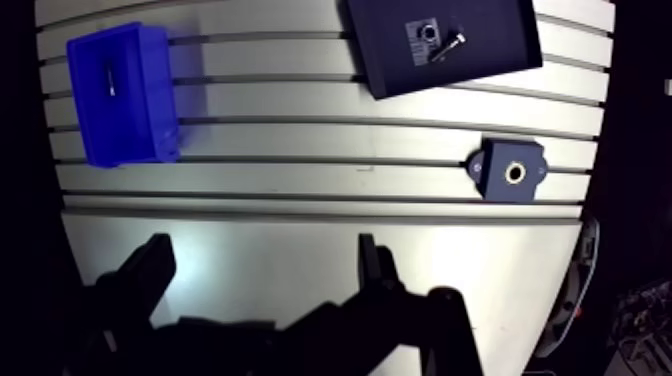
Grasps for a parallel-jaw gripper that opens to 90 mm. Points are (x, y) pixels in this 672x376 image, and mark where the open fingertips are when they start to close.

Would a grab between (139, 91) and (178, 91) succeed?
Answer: Yes

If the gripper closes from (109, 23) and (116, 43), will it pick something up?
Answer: Yes

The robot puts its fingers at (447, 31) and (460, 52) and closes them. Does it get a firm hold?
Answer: Yes

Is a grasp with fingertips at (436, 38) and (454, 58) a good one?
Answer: Yes

